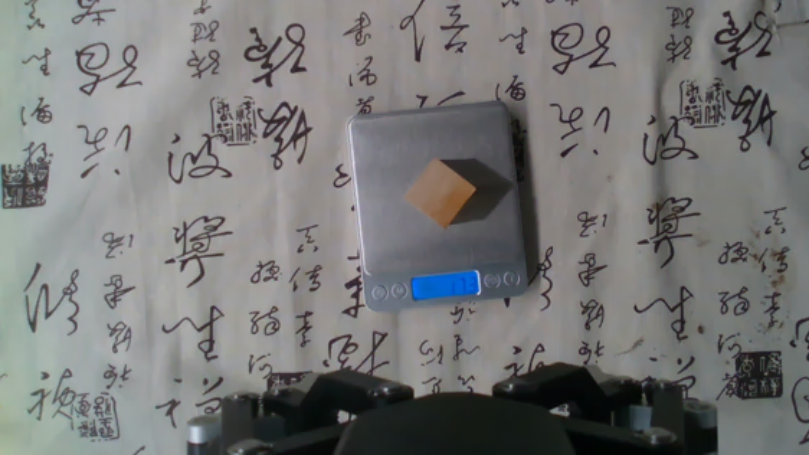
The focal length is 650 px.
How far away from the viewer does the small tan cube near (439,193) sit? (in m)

About 0.377 m

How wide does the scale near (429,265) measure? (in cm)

About 10.1 cm

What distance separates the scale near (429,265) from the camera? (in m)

About 0.409 m

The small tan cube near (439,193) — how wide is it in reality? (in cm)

About 3.1 cm

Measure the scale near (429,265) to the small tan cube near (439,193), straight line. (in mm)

About 56 mm

